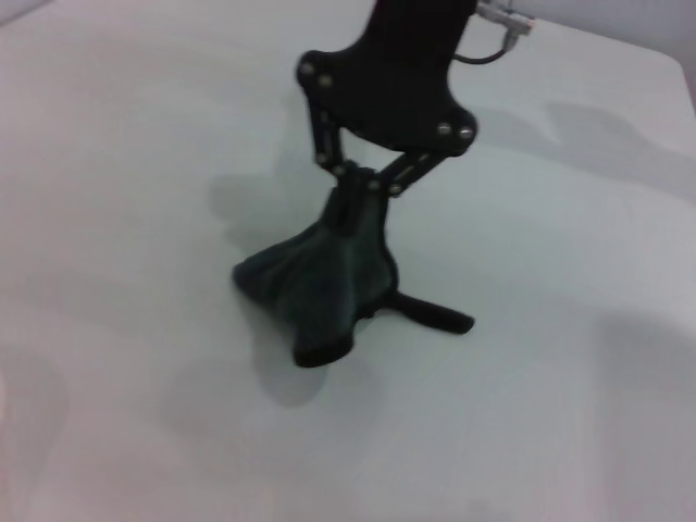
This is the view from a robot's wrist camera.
**Question:** Depth of point x=440, y=375 from the viewer in cm? Reply in plain English.
**Answer:** About 34.9 centimeters.

**Question:** Point x=357, y=362 — depth in cm? Reply in plain English.
**Answer:** Roughly 34.6 centimeters from the viewpoint.

**Question:** Estimate the camera's range to point x=543, y=388. I need it in cm. Reply in plain English.
**Answer:** Roughly 35.5 centimeters from the viewpoint.

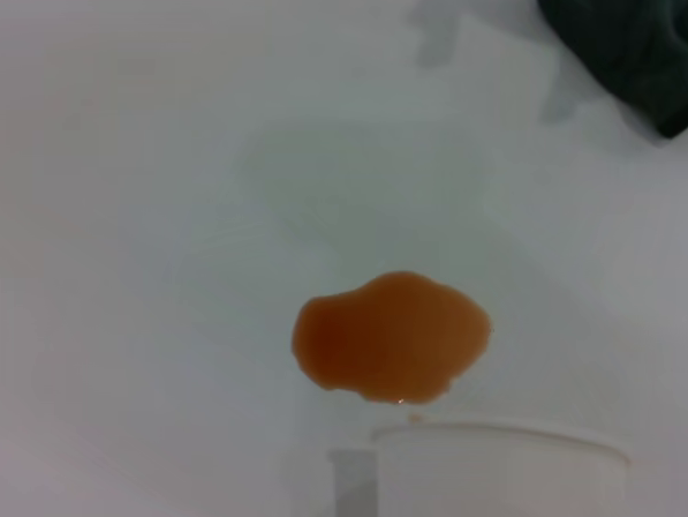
**Question:** Depth of point x=61, y=371 from the viewer in cm? Reply in plain English.
**Answer:** About 25.0 centimeters.

**Question:** Point x=211, y=458 — depth in cm? Reply in plain English.
**Answer:** Roughly 23.7 centimeters from the viewpoint.

**Question:** Estimate the camera's range to point x=88, y=323. I need it in cm. Reply in plain English.
**Answer:** Roughly 26.0 centimeters from the viewpoint.

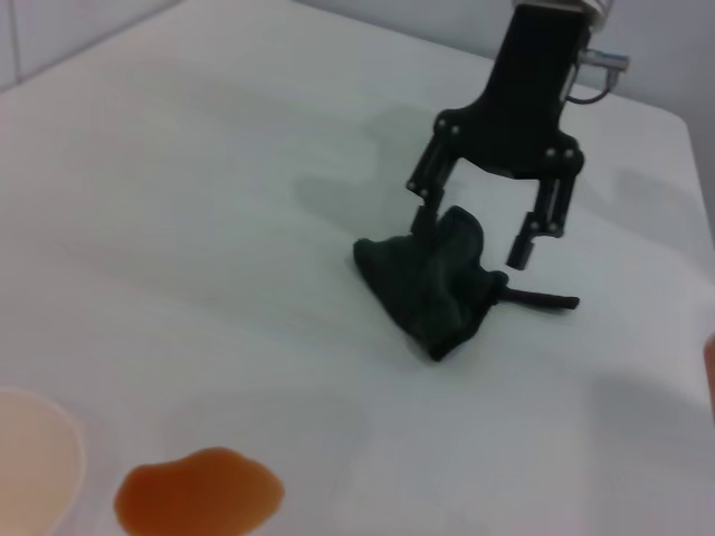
**Question:** Depth of point x=400, y=315 from the viewer in cm? Reply in plain English.
**Answer:** About 43.5 centimeters.

**Question:** Point x=505, y=139 — depth in cm? Reply in plain English.
**Answer:** Roughly 39.3 centimeters from the viewpoint.

**Question:** Estimate the camera's range to point x=266, y=360. I need it in cm. Reply in plain English.
**Answer:** Roughly 39.0 centimeters from the viewpoint.

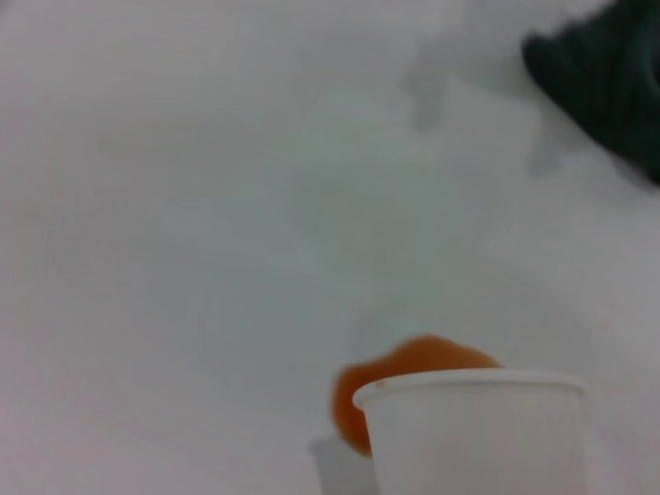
**Question:** Depth of point x=201, y=140 from the viewer in cm? Reply in plain English.
**Answer:** About 34.4 centimeters.

**Question:** Point x=106, y=345 — depth in cm? Reply in plain English.
**Answer:** Roughly 28.0 centimeters from the viewpoint.

**Question:** Estimate the camera's range to point x=443, y=308. I need it in cm. Reply in plain English.
**Answer:** Roughly 28.1 centimeters from the viewpoint.

